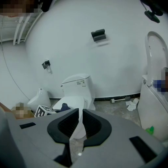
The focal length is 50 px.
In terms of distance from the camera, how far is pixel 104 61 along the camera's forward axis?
24.97 inches

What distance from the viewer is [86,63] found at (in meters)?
0.712

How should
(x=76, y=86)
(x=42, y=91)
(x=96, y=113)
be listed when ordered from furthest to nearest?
(x=42, y=91) > (x=76, y=86) > (x=96, y=113)

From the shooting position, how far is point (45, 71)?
3.322 ft

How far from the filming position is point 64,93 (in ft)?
2.169

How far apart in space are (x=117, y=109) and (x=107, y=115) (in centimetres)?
84.7

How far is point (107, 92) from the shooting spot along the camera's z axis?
82.1cm

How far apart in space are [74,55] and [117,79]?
2.463 ft

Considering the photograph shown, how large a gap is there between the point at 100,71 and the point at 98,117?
71.9cm

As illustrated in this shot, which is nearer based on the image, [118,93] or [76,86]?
[76,86]

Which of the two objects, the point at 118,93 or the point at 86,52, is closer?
the point at 86,52

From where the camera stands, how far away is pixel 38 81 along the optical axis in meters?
1.305

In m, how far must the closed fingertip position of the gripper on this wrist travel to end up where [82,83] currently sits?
0.434

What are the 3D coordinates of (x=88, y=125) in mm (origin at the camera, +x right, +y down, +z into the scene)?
(9, 83, 80)

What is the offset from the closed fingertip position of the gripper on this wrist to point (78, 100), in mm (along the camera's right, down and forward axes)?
(-44, 100, 348)

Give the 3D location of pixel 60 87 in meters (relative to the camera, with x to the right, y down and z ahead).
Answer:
(-0.554, 0.073, 1.091)

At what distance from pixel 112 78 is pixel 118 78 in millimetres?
87

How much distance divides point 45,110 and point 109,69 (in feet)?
2.603

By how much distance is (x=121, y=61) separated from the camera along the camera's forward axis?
0.558 m

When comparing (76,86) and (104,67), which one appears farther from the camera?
(104,67)

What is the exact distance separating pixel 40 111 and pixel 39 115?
17mm

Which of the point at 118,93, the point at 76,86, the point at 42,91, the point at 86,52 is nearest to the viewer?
the point at 76,86

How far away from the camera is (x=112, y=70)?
0.648m

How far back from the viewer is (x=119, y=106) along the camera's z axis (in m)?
0.695

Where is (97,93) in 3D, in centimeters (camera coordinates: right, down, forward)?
(24.8, 18.5, 89.5)

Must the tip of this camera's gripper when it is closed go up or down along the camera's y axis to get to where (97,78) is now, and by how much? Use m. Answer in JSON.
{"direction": "up", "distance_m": 0.151}

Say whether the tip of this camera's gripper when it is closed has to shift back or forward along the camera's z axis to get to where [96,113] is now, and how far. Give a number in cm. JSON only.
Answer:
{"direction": "back", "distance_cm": 2.2}
